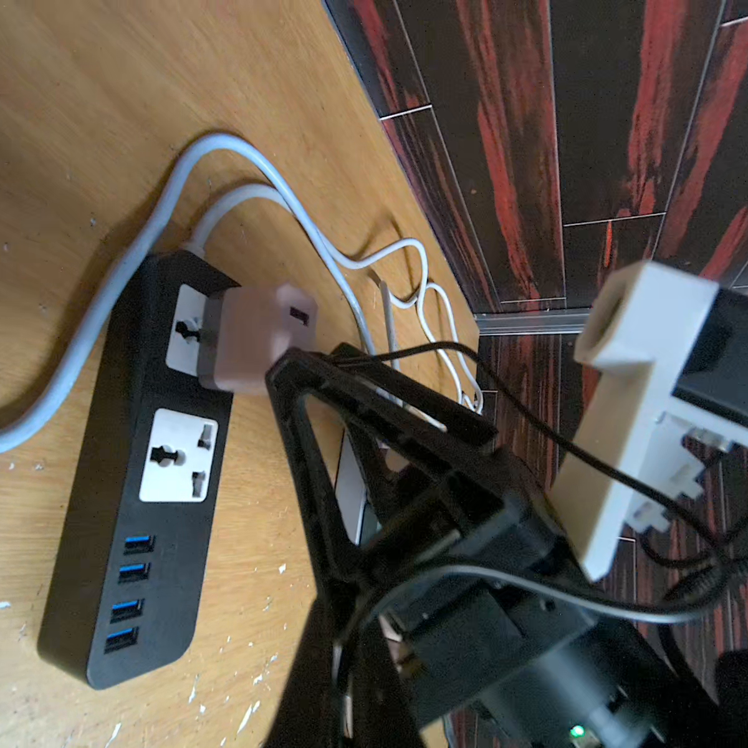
Can you estimate how wide the black power strip at [126, 588] actually is (cm)?
5.7
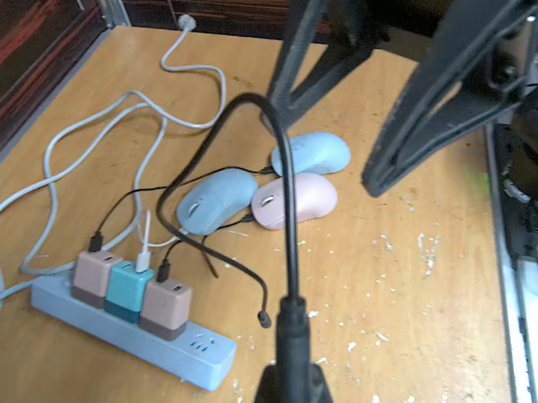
Can you estimate how wide the pale blue wireless mouse at [220, 197] actually is (cm)?
5.6
